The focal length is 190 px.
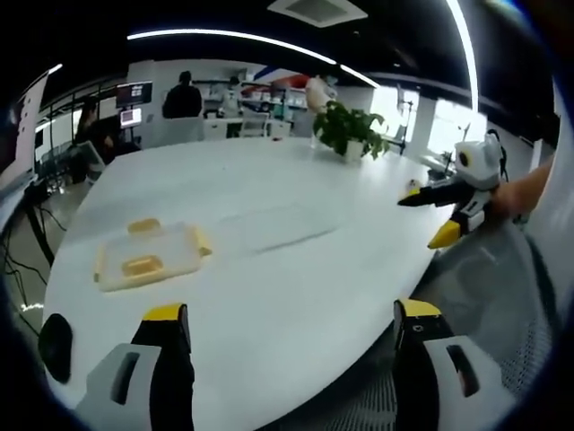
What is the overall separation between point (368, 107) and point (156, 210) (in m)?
5.926

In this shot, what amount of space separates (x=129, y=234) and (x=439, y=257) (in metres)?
0.606

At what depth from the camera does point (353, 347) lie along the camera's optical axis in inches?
6.41

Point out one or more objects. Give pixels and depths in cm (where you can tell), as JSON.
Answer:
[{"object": "clear container", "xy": [148, 258]}, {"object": "white table", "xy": [296, 297], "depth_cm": 21.7}]

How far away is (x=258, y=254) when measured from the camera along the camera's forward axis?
0.275 metres

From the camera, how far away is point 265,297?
212 mm

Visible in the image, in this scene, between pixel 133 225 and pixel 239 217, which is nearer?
pixel 133 225

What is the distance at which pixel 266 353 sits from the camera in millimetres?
151

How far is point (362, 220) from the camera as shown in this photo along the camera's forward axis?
1.326 feet

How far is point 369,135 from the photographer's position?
0.753 metres

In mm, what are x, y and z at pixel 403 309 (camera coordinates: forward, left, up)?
(86, -64, -53)

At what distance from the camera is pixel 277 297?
214 mm

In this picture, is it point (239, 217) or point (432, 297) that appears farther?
point (239, 217)

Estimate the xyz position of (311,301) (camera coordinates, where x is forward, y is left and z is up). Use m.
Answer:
(0.214, -0.024, -0.102)

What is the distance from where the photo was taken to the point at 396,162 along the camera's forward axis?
121.2 cm

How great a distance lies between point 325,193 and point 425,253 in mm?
296

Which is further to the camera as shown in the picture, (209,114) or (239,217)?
(209,114)

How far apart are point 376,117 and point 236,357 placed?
3.227 feet
